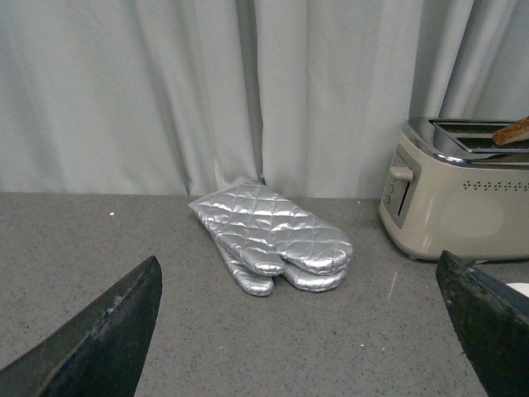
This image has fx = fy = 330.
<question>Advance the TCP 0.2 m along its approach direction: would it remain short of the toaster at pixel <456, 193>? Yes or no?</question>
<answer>yes</answer>
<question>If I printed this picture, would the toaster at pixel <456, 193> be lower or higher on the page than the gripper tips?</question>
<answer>higher</answer>
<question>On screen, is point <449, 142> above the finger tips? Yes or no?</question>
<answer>yes</answer>
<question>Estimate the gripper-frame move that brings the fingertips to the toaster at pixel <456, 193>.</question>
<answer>0.25 m to the right, then 0.14 m down, then 0.31 m forward</answer>
